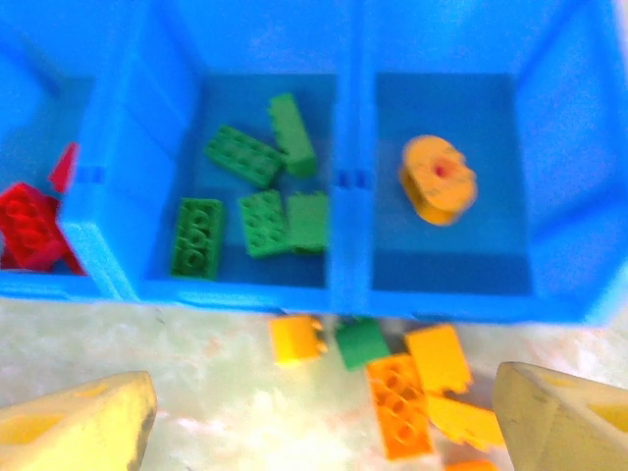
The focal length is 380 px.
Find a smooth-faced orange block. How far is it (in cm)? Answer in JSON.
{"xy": [463, 422], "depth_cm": 24.0}
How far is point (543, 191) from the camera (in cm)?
28.2
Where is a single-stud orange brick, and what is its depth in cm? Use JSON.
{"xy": [435, 348], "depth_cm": 25.4}
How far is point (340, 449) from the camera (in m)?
0.27
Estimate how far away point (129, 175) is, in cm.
24.3
